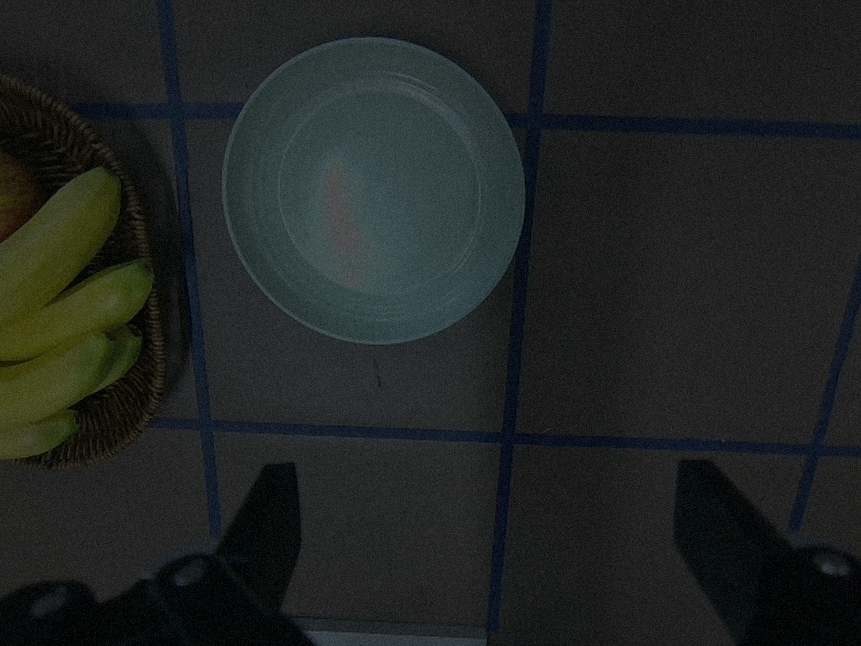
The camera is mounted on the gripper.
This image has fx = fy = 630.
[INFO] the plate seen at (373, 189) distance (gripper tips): 11.8 inches
